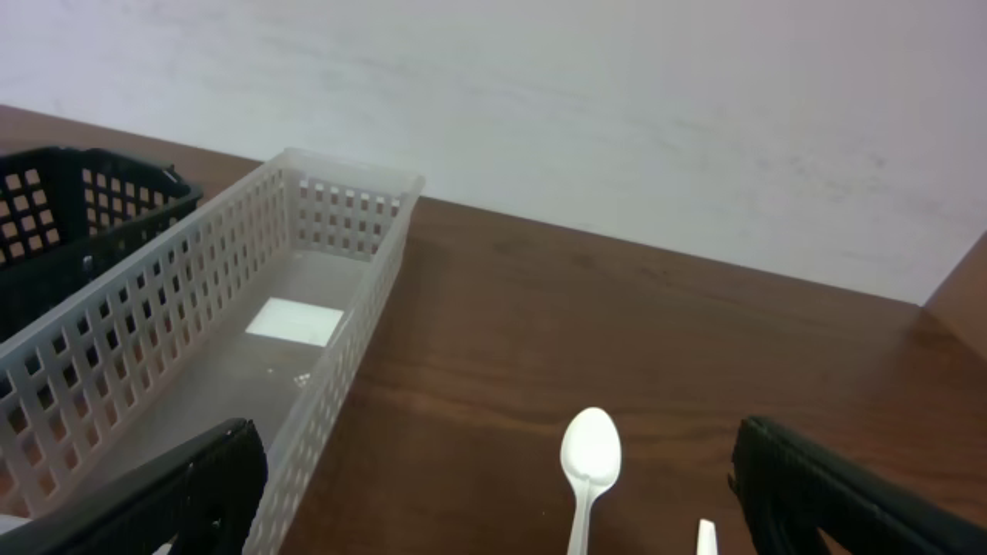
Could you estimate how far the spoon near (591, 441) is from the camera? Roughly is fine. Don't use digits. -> Three hundred twenty-two millimetres.
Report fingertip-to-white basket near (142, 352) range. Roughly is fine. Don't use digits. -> Two hundred sixty-nine millimetres.
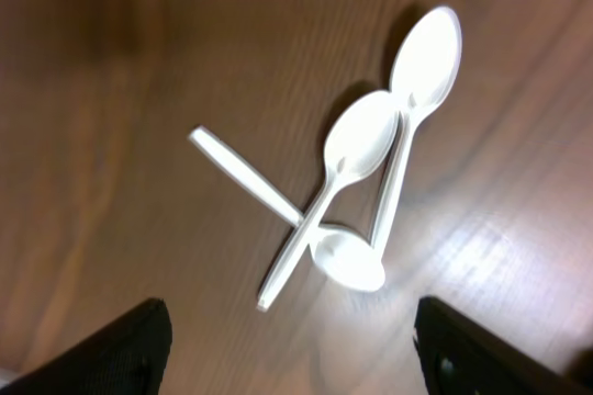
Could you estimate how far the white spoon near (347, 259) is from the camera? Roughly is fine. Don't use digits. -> Two hundred fifty-nine millimetres.
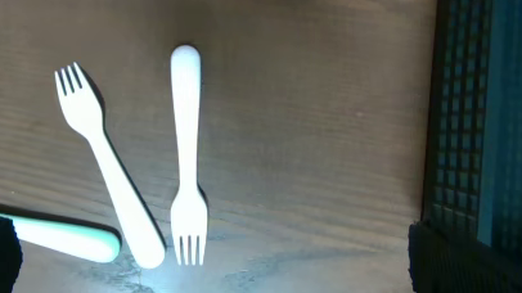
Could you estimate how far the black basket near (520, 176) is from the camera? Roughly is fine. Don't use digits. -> Three hundred seven millimetres.
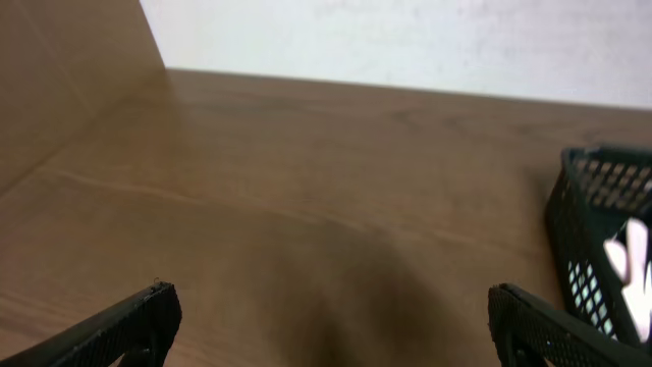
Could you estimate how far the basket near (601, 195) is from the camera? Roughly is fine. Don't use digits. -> Three hundred seventy-seven millimetres.
